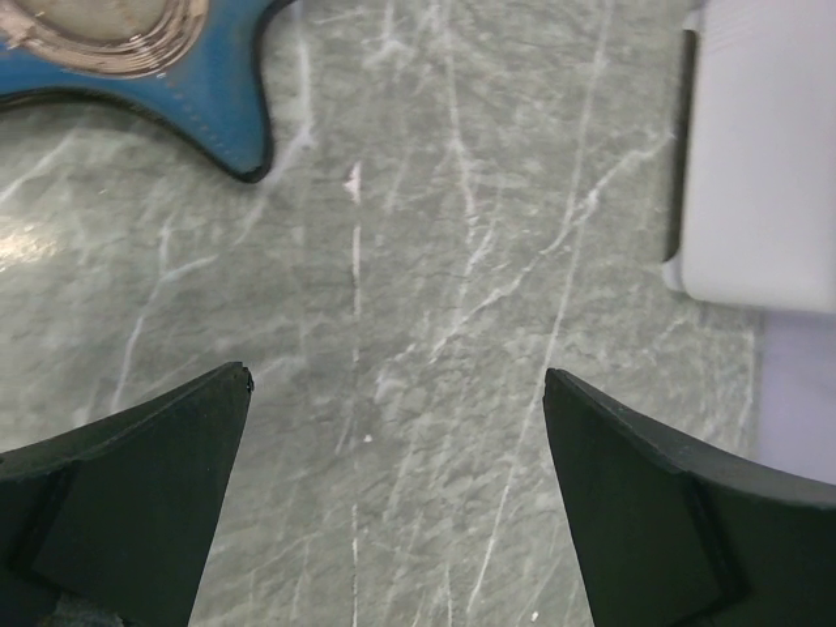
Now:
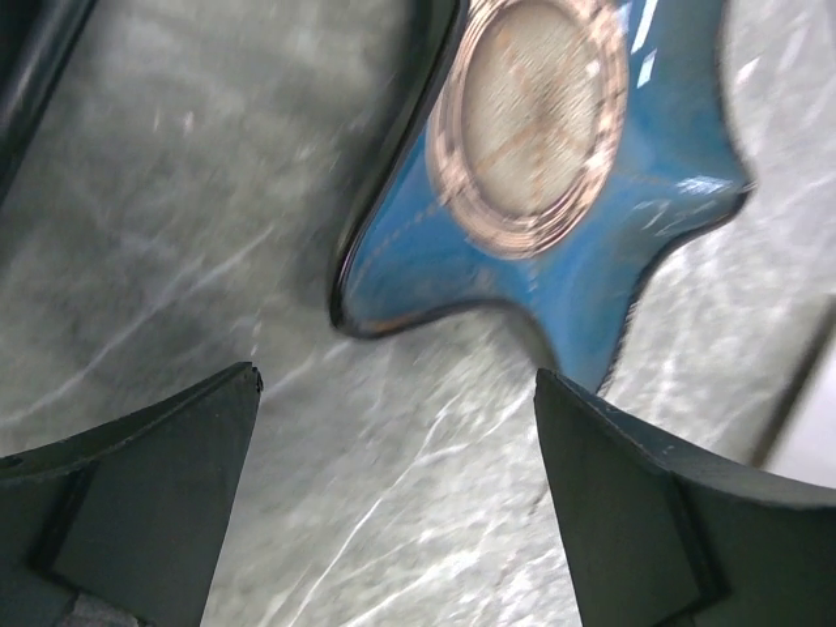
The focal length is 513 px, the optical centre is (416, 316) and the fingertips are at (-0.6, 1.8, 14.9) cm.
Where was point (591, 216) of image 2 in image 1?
[212, 21]
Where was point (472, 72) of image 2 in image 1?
out of view
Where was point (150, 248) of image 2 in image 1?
out of view
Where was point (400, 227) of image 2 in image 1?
out of view
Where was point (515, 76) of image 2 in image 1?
out of view
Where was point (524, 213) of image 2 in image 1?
[125, 37]
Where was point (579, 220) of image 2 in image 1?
[200, 28]
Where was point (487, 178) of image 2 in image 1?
[58, 17]
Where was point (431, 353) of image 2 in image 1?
[115, 182]
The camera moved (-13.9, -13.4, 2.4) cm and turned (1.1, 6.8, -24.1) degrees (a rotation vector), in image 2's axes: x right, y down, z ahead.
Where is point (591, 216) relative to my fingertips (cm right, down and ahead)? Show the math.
Match in image 1: (212, 21)
Lens distortion: small
Corrected for the turn = (212, 21) rotated by (-1.1, -6.8, 24.1) degrees = (287, -49)
Disparity in x = 287 − 591 = -304 px
Pixels from centre = 287 − 416 = -129 px
Depth = (focal length × move right − pixels from centre × move ahead) / disparity = (513 × (-13.9) − (-129) × 2.4) / (-304) = (-7130.7 − (-309.6)) / (-304) = -6821.1 / (-304) = 22.4 cm
Right of the camera = (x − centre x) × depth / focal length = (591 − 416) × 22.4 / 513 = 7.6 cm
Down from the camera = (y − centre y) × depth / focal length = (216 − 316) × 22.4 / 513 = -4.4 cm
Offset = (right, down, depth) − fingertips = (7.6, -4.4, 22.4) − (-0.6, 1.8, 14.9) = (8.2, -6.2, 7.5) cm
If I closed now, would that point be between the fingertips? no
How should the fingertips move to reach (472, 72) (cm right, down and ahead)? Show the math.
Match in image 1: out of view, so can't triangulate
Estimated depth ≈ 16.2 cm
Right of the camera = (x − centre x) × depth / focal length = (472 − 416) × 16.2 / 513 = 1.8 cm
Down from the camera = (y − centre y) × depth / focal length = (72 − 316) × 16.2 / 513 = -7.7 cm
Offset = (right, down, depth) − fingertips = (1.8, -7.7, 16.2) − (-0.6, 1.8, 14.9) = (2.4, -9.5, 1.3) cm
If I closed now, would that point be between the fingertips? no
